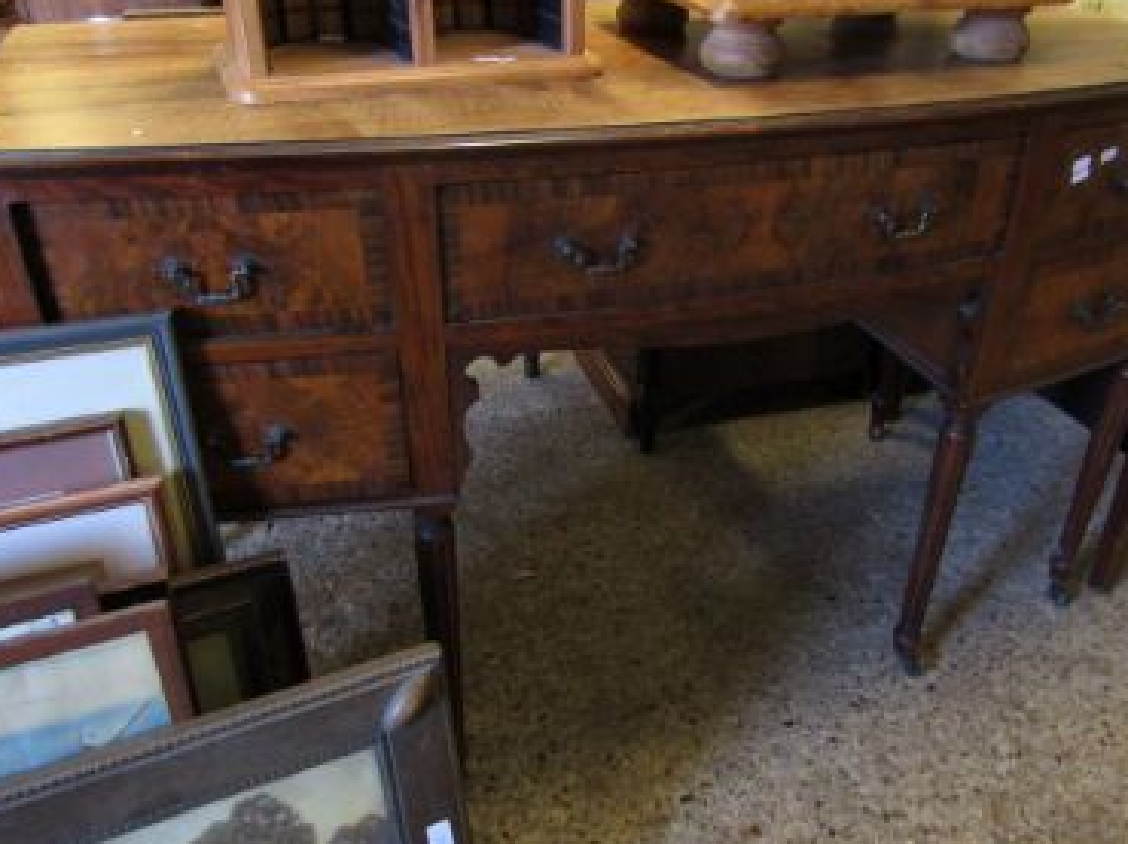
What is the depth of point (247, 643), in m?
0.993
